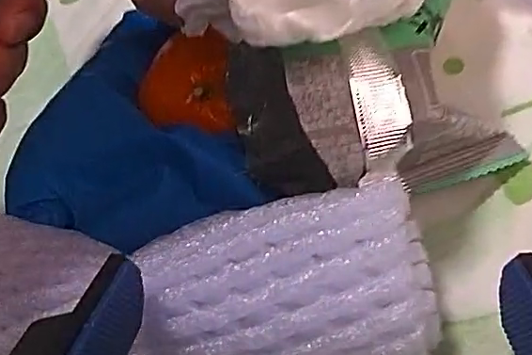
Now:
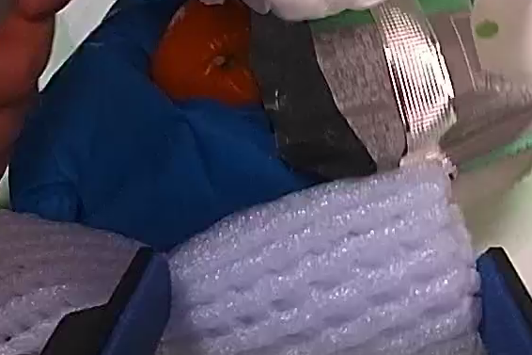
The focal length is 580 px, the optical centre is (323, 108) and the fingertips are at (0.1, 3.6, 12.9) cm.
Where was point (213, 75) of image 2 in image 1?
[193, 104]
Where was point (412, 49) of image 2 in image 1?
[374, 79]
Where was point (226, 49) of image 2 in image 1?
[204, 81]
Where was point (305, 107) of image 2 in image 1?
[274, 130]
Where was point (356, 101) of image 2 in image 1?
[321, 124]
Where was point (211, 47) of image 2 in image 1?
[191, 79]
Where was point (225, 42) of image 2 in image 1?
[204, 74]
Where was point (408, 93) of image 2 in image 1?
[369, 119]
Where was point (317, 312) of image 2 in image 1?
[279, 331]
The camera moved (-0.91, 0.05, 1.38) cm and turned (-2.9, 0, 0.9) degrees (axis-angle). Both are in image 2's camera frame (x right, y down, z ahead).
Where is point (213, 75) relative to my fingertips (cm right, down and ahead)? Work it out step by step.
Match in image 1: (193, 104)
Lens distortion: too large to triangulate
Depth by eye ~ 16.2 cm
Right of the camera = (x - centre x) * depth / focal length = (213 - 323) * 16.2 / 580 = -3.1 cm
Down from the camera = (y - centre y) * depth / focal length = (75 - 108) * 16.2 / 580 = -0.9 cm
From the fingertips = (right, down, depth) - fingertips = (-3.1, -0.9, 16.2) - (0.1, 3.6, 12.9) = (-3.2, -4.5, 3.3) cm
Between the fingers? no
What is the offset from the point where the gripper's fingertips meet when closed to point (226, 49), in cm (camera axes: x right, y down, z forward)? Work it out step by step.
Match in image 1: (204, 81)
Lens distortion: small
Corrected for the turn = (204, 81) rotated by (2.9, 0, -0.9) degrees = (203, 53)
Shift in x = 203 - 226 = -23 px
Pixels from centre = 203 - 323 = -120 px
Depth = (focal length * move right - pixels from centre * move ahead) / shift = (580 * (-0.91) - (-120) * 1.38) / (-23) = (-527.8 - (-165.6)) / (-23) = -362.2 / (-23) = 15.7 cm
Right of the camera = (x - centre x) * depth / focal length = (226 - 323) * 15.7 / 580 = -2.6 cm
Down from the camera = (y - centre y) * depth / focal length = (49 - 108) * 15.7 / 580 = -1.6 cm
From the fingertips = (right, down, depth) - fingertips = (-2.6, -1.6, 15.7) - (0.1, 3.6, 12.9) = (-2.7, -5.2, 2.8) cm
Between the fingers? no
